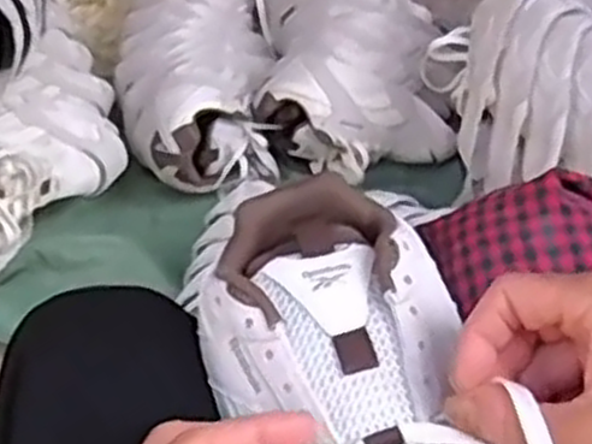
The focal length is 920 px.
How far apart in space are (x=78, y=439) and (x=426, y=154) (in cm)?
70.4

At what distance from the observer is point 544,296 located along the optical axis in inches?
13.39

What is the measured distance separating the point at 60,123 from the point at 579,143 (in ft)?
1.67

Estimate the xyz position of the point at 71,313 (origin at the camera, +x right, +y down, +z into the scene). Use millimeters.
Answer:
(-105, 43, 440)

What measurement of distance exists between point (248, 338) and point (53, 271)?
66.0 centimetres

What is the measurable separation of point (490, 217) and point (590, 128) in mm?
425

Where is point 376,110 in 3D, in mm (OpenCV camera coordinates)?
(87, -122, 997)

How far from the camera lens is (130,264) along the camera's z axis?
1016mm

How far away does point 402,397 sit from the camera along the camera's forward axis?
0.38 m

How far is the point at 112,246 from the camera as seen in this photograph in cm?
102.1

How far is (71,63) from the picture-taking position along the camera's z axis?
1056 mm

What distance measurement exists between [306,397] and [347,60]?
26.23 inches

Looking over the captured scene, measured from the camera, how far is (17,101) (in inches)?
36.93

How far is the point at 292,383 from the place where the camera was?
377mm

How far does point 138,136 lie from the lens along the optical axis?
40.11 inches

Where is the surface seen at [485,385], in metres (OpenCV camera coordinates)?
(0.073, 0.063, 0.354)

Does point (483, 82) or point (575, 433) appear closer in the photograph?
point (575, 433)

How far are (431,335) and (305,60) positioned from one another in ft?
2.13

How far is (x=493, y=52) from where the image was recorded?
0.88 metres
